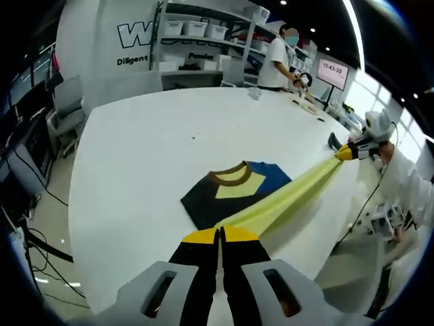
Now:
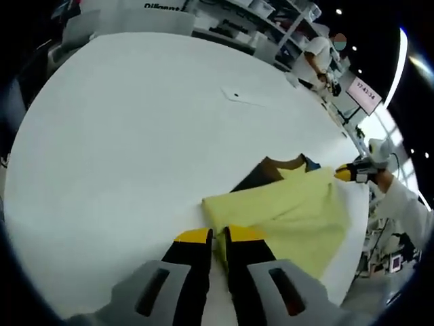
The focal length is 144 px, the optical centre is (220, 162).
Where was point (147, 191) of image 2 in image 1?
[153, 196]
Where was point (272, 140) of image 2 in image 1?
[216, 158]
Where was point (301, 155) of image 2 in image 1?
[242, 160]
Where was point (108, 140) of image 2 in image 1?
[132, 181]
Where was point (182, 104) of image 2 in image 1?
[162, 156]
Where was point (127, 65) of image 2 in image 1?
[126, 137]
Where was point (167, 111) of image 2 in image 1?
[155, 161]
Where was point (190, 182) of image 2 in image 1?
[169, 189]
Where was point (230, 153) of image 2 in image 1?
[188, 173]
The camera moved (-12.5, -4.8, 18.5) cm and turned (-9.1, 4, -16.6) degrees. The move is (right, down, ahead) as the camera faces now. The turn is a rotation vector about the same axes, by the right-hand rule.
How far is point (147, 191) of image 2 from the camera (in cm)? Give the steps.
In image 1: (153, 196)
Lens distortion: too large to triangulate
Depth by eye ≈ 12.5 cm
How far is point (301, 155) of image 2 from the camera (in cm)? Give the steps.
In image 1: (242, 160)
Lens distortion: too large to triangulate
Depth by eye ≈ 27.5 cm
